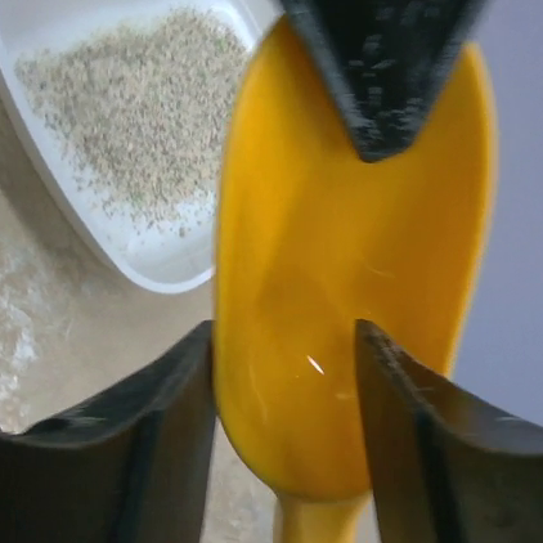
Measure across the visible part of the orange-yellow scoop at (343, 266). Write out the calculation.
True size ≈ 5.8 cm
Edges: (218, 249), (472, 284)
Apparent size = √((472 - 218)² + (284 - 249)²) = 256 px
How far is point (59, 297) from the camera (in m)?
0.429
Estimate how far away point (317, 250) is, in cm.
13.1
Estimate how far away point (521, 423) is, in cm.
7.6
